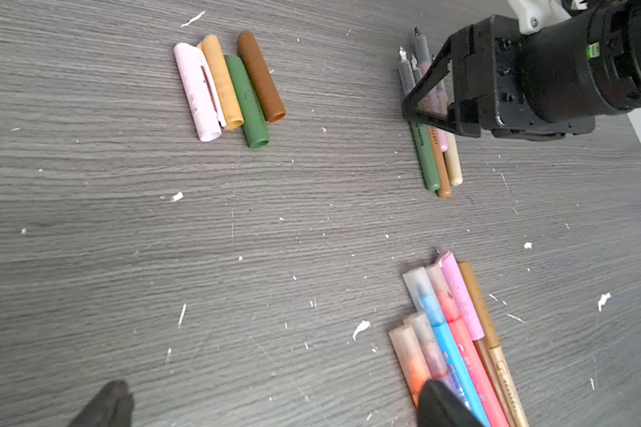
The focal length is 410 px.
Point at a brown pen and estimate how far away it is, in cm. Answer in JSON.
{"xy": [502, 380], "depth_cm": 28.2}
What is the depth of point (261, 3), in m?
0.31
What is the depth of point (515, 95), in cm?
25.7
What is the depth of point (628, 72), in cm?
21.4
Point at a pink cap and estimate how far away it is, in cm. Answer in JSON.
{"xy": [188, 55], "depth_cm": 24.8}
